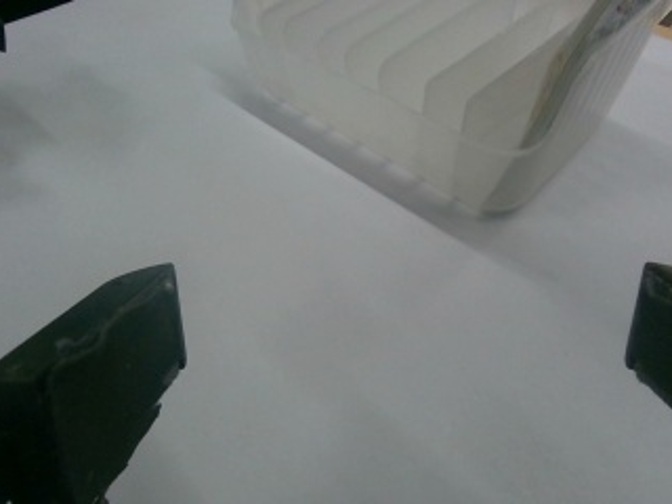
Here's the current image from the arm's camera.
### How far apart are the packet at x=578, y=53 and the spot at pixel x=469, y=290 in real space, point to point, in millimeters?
Close to 110 mm.

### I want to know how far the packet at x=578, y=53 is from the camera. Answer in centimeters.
About 17.3 cm.

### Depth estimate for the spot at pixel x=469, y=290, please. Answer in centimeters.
The depth is 21.4 cm.

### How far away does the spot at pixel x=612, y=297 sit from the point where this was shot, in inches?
The spot at pixel x=612, y=297 sits about 8.0 in away.

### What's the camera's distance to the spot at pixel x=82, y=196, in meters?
Roughly 0.285 m from the viewpoint.

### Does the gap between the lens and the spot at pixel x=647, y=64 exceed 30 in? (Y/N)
N.

